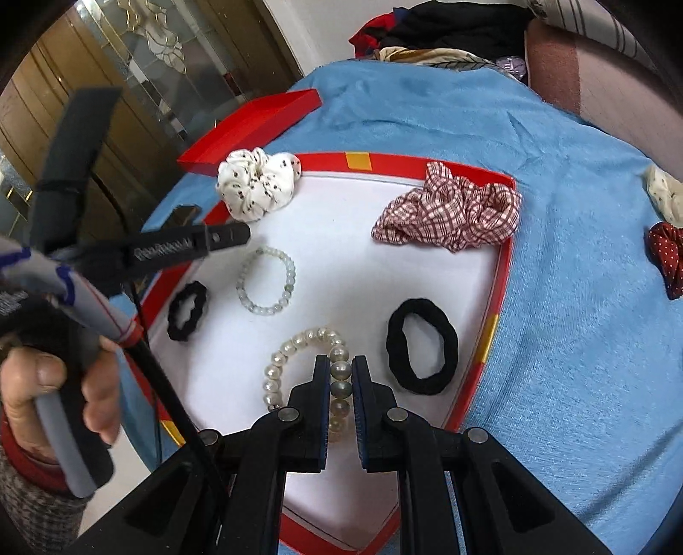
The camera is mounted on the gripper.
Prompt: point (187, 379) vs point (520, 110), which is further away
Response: point (520, 110)

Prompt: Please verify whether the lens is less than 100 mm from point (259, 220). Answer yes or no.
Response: no

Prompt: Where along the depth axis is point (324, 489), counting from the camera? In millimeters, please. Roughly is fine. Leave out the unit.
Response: 112

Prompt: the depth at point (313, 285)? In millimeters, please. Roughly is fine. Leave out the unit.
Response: 180

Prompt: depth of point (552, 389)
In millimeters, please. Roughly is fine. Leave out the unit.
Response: 103

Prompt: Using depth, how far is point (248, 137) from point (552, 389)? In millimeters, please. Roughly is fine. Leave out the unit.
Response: 448

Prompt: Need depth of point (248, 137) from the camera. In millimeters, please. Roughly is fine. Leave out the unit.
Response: 329

